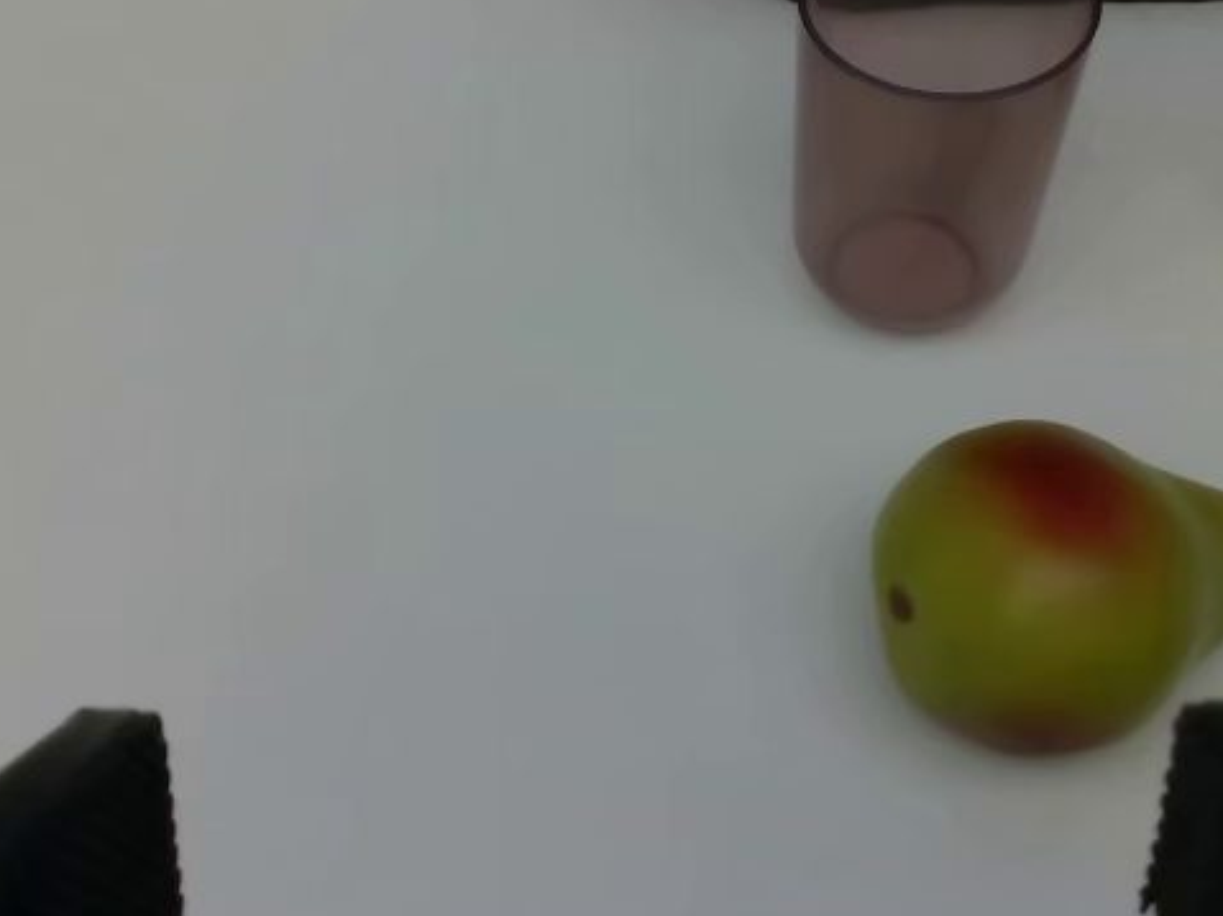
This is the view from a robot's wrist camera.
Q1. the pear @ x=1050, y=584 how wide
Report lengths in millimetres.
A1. approximately 71 millimetres

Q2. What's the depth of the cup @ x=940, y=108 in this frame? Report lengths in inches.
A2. approximately 13.7 inches

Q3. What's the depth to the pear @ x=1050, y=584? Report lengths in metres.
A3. approximately 0.317 metres

